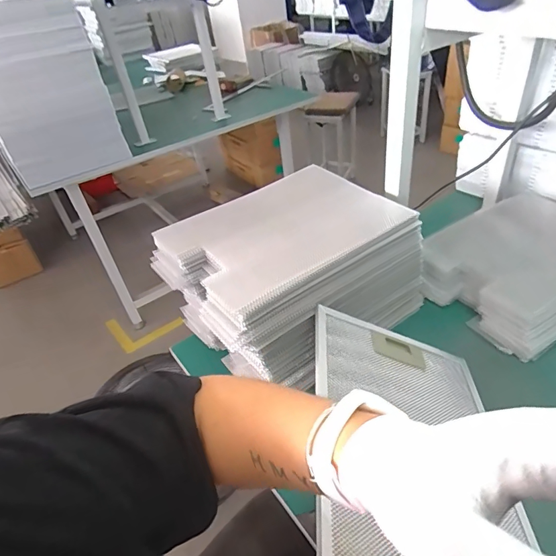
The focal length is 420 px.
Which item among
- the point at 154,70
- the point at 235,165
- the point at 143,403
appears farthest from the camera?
the point at 235,165

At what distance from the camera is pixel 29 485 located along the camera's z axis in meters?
0.23

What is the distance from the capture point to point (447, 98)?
8.461 feet

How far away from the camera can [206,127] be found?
1.78 m

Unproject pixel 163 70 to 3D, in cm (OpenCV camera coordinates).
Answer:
(-59.8, -109.7, 233.2)

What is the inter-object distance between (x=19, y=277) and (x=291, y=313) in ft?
7.31

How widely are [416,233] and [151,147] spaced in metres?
1.20

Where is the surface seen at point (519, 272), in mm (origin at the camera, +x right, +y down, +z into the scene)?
(374, -8, 628)

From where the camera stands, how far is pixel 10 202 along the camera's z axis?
6.023 ft

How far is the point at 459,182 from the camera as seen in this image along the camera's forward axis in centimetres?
98.9

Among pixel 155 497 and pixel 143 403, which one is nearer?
pixel 155 497

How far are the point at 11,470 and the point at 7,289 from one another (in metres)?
2.47

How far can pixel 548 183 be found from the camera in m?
0.86

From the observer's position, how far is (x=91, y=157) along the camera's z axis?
1482 mm

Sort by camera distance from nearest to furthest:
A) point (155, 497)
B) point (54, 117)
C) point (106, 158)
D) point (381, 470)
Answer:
point (381, 470) → point (155, 497) → point (54, 117) → point (106, 158)

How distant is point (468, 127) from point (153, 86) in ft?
5.91

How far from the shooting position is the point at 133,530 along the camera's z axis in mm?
258

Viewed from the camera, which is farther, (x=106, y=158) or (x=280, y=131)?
(x=280, y=131)

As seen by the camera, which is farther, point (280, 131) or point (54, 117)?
point (280, 131)

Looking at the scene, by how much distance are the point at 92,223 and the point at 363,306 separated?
137.0 centimetres

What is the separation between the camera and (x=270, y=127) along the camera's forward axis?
2599mm

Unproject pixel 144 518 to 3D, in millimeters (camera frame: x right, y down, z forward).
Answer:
(-85, 154, 262)

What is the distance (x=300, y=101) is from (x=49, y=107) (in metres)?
0.94
